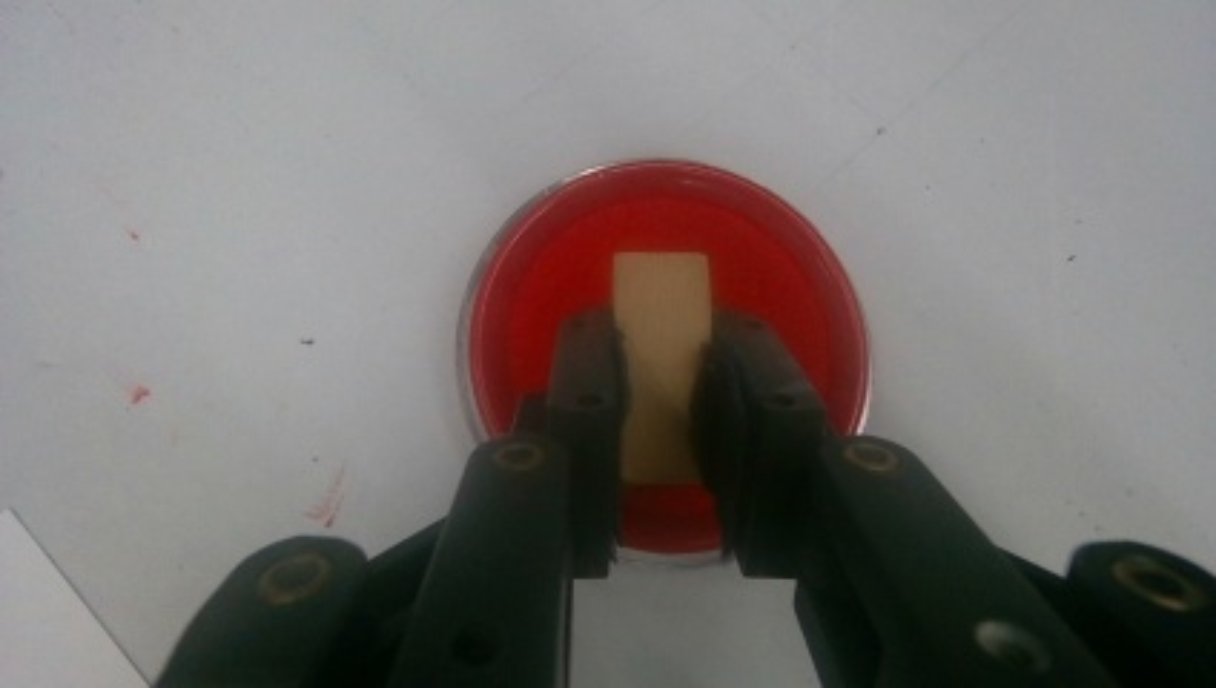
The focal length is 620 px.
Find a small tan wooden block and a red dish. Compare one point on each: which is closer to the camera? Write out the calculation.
Small tan wooden block: pixel (661, 279), depth ≈ 9.8 cm
Red dish: pixel (655, 204), depth ≈ 12.5 cm
Depths: 9.8 < 12.5
Answer: small tan wooden block
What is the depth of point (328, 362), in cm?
12.5
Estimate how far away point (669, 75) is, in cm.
14.7
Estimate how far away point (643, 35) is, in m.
0.149
